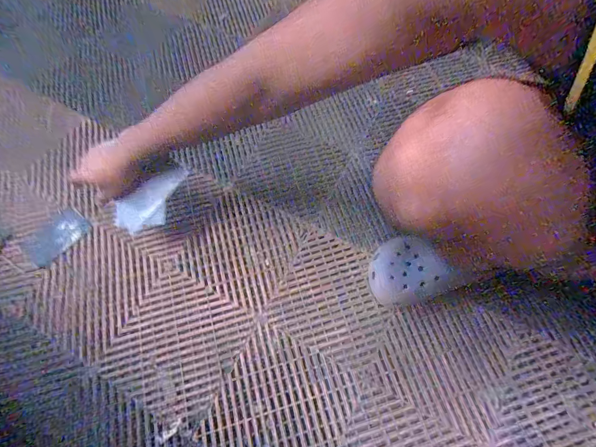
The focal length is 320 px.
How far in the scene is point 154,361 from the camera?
1.748 ft

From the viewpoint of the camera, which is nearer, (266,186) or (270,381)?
(270,381)

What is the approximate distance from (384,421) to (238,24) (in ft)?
3.128

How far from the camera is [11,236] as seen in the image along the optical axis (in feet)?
2.073

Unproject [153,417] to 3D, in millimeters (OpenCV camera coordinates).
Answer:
(-224, 301, 496)

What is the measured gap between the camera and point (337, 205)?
657 mm

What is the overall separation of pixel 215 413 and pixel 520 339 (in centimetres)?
51.4

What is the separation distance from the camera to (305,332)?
54.7 cm

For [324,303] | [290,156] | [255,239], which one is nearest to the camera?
[324,303]

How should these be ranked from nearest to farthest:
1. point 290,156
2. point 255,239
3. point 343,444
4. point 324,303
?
point 343,444, point 324,303, point 255,239, point 290,156

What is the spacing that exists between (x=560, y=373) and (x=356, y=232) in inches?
15.67

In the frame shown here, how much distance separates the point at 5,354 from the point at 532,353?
0.883 m

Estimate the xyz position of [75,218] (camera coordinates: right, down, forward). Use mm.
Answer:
(-454, -10, 649)

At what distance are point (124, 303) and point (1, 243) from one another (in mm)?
290

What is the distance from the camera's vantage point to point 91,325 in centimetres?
56.3

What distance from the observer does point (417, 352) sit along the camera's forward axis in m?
0.531

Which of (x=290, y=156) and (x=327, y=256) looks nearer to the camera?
(x=327, y=256)

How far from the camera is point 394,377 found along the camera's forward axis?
51.5 centimetres

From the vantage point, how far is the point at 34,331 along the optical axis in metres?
0.558

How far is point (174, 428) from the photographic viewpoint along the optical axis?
19.18 inches

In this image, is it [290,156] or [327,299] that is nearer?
[327,299]

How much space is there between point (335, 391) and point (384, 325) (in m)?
0.135

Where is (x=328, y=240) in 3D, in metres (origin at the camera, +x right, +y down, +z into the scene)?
(0.059, 0.033, 0.624)
